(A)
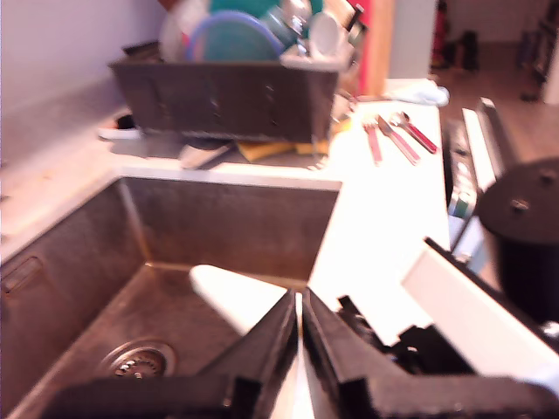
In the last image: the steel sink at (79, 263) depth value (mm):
588
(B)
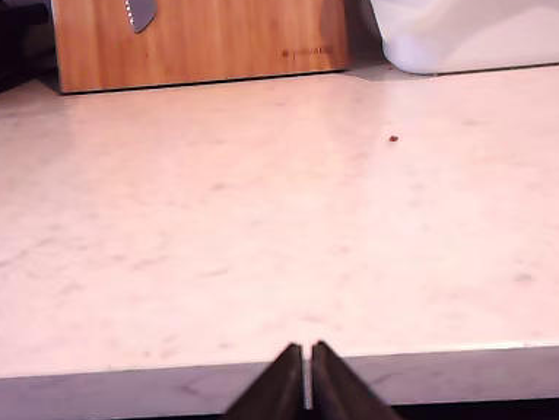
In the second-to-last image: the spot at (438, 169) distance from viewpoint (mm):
566
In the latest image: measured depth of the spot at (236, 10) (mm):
582
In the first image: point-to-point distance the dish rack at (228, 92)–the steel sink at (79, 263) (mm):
333
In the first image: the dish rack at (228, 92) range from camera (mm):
544
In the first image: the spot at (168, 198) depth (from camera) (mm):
644
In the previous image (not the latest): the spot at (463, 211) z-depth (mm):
649
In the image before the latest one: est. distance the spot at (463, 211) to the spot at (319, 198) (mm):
252
